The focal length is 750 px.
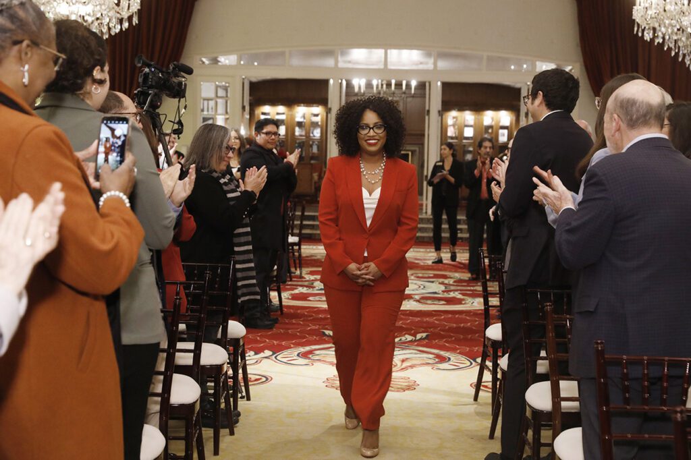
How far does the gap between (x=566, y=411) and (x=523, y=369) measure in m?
0.51

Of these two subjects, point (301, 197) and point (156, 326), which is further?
point (301, 197)

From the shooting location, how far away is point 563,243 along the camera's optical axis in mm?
2492

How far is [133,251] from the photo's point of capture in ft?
5.42

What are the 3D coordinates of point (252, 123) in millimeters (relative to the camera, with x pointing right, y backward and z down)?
(-2221, -18000, -2560)

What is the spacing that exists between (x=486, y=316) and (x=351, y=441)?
123 centimetres

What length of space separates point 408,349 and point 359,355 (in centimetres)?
229

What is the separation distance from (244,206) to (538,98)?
73.5 inches

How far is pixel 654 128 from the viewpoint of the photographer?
2467 millimetres

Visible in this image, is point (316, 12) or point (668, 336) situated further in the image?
point (316, 12)

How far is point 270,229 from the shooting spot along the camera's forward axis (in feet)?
21.8

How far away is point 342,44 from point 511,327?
10.8 m

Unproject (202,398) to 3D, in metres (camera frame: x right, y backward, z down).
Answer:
(-0.83, -4.38, 0.98)

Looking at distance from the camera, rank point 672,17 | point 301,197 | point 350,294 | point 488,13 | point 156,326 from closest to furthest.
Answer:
point 156,326 < point 350,294 < point 672,17 < point 488,13 < point 301,197

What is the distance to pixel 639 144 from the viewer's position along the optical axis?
245 cm

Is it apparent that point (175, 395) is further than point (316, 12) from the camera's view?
No

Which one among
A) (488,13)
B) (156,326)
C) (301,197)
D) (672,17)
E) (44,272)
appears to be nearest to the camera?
(44,272)

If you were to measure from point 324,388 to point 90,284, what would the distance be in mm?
3612

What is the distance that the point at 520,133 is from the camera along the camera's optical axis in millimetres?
3510

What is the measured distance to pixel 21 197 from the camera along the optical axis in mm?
1254

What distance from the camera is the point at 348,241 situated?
4.00 meters

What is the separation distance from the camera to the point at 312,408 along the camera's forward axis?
4.60 meters

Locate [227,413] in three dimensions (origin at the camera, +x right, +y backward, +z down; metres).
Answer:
(-0.65, -4.11, 1.00)
